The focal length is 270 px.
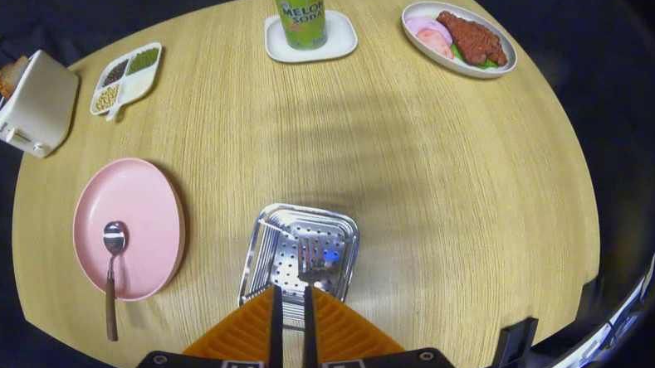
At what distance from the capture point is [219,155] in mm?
318

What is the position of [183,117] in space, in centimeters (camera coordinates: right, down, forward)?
(-20.3, -11.1, 34.0)

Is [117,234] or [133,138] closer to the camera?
[117,234]

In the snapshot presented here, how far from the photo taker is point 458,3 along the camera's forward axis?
1.211ft

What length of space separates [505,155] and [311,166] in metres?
0.24

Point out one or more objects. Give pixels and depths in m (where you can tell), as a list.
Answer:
- white toaster [36, 104]
- wire cutlery holder [262, 249]
- round wooden table [435, 187]: 0.283 m
- white divided dish [128, 79]: 0.358 m
- fork [312, 262]
- small white square tray [335, 42]: 0.352 m

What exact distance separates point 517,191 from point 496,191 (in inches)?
1.26

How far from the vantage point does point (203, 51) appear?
383 millimetres

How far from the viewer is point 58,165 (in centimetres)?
32.8

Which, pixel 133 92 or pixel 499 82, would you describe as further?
pixel 133 92

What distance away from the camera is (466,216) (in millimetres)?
271

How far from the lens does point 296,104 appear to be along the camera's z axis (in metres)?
0.33

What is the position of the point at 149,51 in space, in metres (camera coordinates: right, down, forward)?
(-0.330, -0.295, 0.379)

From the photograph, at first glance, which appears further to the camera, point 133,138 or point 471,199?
point 133,138

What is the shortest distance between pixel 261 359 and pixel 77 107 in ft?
2.09

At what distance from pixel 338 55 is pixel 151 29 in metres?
0.48

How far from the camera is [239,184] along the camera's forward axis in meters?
0.30

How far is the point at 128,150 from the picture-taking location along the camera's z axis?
0.33 meters
